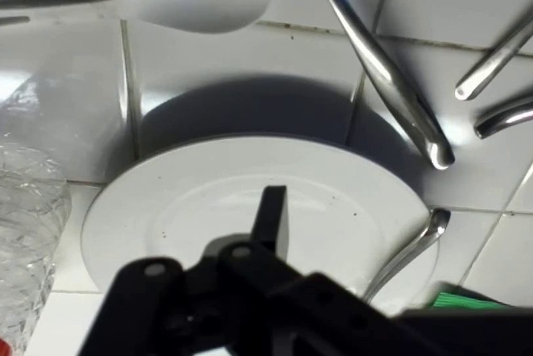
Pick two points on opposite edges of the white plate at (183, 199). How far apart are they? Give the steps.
Real span ≈ 18.6 cm
Opposite edges: (88, 213), (427, 216)
Span in pixels = sqrt((427 - 88)^2 + (216 - 213)^2) = 339 px
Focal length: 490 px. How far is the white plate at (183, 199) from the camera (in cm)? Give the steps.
Depth = focal length * real span / span in pixels = 490 * 18.6 / 339 = 26.9 cm
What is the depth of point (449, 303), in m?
0.356
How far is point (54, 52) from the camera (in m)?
0.220
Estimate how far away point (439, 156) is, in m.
0.266
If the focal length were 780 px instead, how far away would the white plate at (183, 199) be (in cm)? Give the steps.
Depth = focal length * real span / span in pixels = 780 * 18.6 / 339 = 42.8 cm
